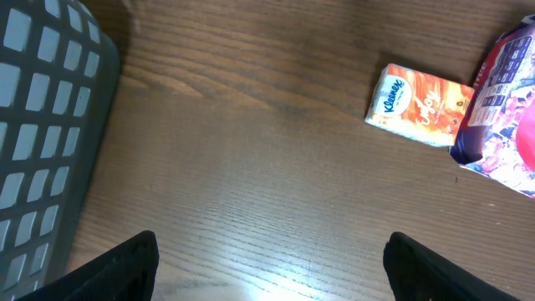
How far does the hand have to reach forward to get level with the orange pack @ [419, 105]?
Around 15.2 centimeters forward.
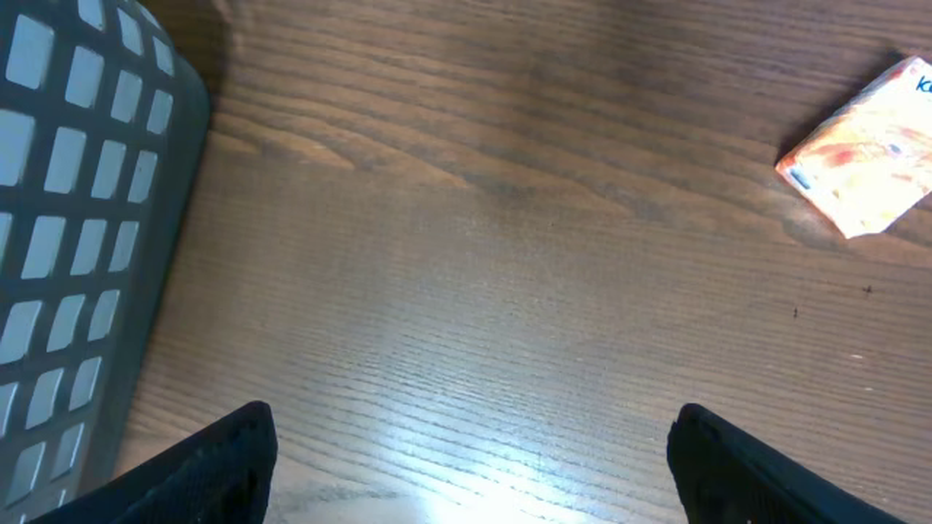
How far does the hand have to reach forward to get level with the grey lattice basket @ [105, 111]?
Around 14.0 centimeters forward.
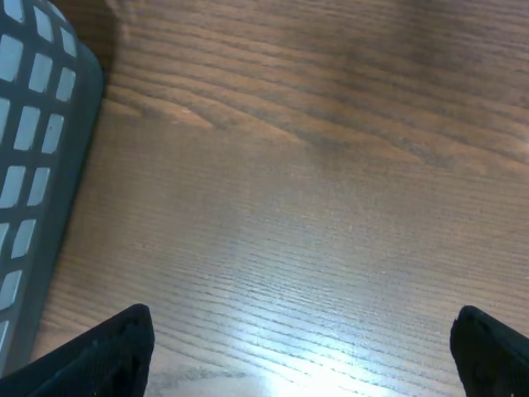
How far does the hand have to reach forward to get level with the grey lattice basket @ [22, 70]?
Around 13.9 centimeters forward.
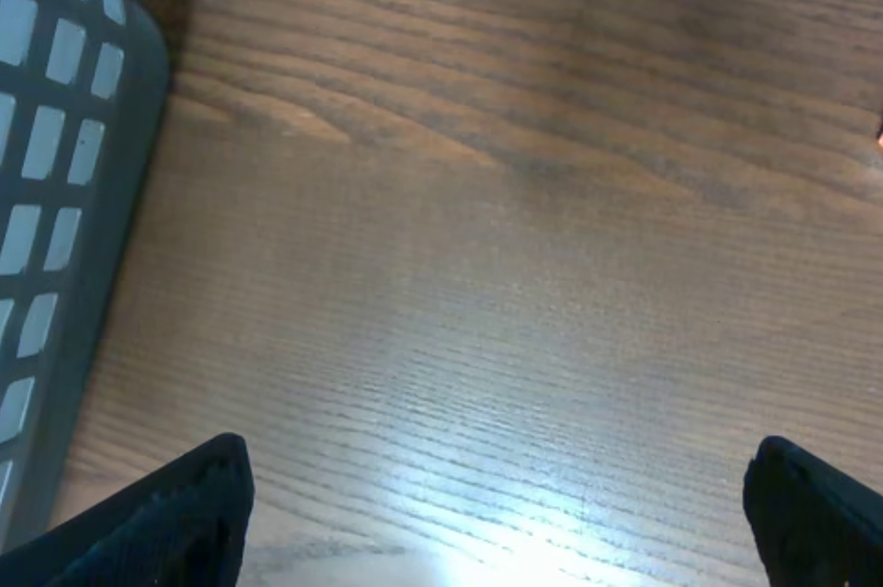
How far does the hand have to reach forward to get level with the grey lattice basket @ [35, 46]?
Around 13.9 centimeters forward.
